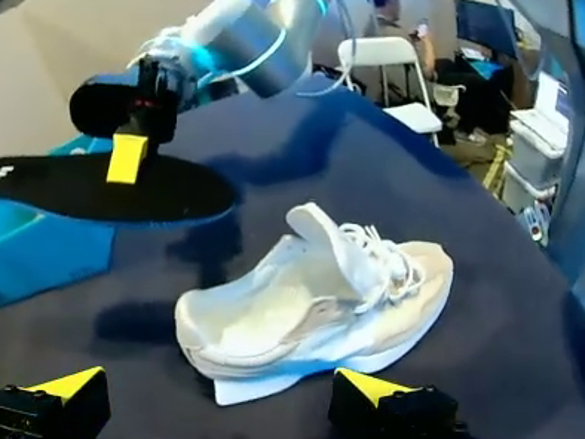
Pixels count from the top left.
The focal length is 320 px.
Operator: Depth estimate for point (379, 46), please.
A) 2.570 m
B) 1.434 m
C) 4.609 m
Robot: B) 1.434 m
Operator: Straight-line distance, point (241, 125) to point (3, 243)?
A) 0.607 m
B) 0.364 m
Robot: A) 0.607 m
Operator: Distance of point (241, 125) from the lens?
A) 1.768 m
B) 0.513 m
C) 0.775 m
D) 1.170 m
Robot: C) 0.775 m
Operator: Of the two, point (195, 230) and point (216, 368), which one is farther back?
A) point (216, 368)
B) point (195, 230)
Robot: B) point (195, 230)
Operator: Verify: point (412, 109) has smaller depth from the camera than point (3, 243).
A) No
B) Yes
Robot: A) No
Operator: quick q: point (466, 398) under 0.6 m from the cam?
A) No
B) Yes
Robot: B) Yes
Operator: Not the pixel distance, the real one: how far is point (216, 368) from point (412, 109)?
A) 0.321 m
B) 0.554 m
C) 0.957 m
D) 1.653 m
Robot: D) 1.653 m
